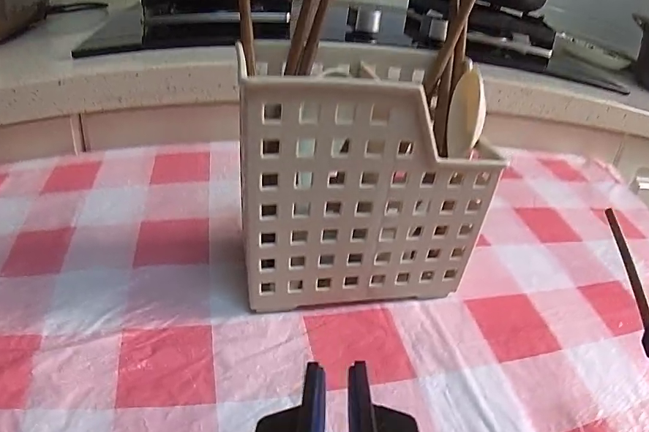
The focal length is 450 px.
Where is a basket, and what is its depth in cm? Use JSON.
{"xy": [353, 210], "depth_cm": 23.8}
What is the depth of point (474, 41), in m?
0.635
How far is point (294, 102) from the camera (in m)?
0.191
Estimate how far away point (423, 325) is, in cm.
28.4
